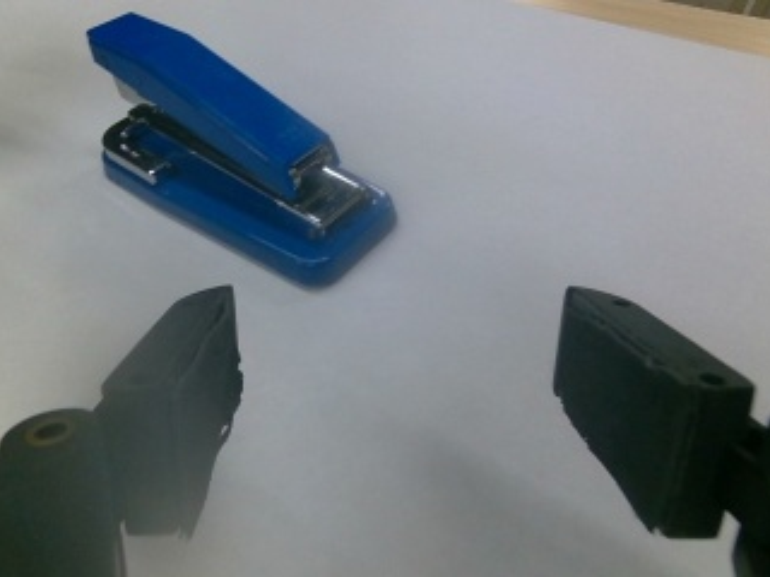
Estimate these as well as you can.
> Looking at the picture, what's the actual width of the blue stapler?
5.9 cm
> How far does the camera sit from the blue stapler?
19.8 cm
